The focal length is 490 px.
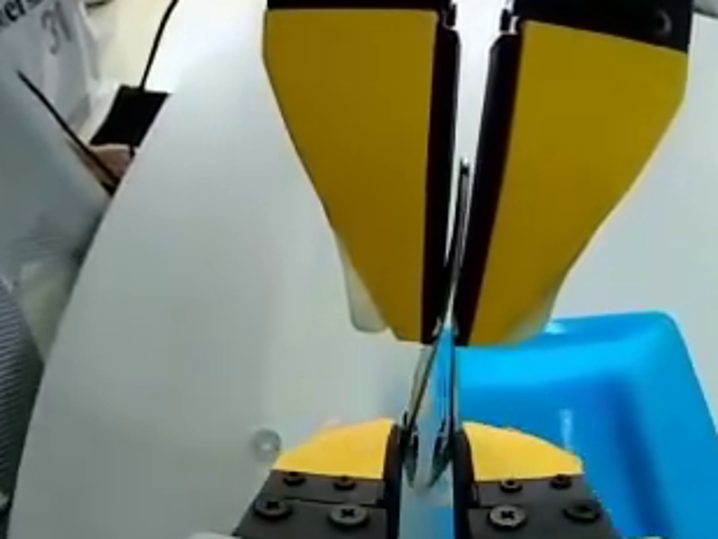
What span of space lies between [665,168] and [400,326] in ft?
1.298

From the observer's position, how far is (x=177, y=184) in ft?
1.157

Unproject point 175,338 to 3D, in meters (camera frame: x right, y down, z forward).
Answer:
(-0.106, 0.041, 0.269)

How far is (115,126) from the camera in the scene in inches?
31.72

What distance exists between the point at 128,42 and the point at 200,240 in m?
2.407

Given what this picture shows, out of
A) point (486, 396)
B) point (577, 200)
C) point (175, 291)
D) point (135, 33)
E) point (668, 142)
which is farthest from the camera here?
point (135, 33)

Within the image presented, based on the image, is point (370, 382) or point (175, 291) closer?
point (370, 382)

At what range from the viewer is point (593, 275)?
11.38 inches

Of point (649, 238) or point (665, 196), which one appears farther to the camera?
point (665, 196)

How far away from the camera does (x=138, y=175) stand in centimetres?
36.1

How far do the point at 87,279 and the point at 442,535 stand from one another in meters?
0.260

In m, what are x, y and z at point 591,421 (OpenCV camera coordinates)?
(0.116, 0.083, 0.226)

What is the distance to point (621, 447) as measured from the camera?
0.215 meters

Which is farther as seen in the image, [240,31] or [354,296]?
[240,31]

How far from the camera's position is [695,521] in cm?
16.3

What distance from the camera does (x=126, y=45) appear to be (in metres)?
2.133

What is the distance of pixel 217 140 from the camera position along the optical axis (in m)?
0.388

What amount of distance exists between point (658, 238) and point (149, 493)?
35.8 cm

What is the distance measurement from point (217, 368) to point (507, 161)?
0.234 metres

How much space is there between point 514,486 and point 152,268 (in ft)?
0.911

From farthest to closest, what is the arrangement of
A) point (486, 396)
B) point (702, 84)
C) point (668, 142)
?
point (702, 84), point (668, 142), point (486, 396)

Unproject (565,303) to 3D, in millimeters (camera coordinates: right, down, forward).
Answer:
(123, 23, 278)

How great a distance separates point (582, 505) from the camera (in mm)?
70
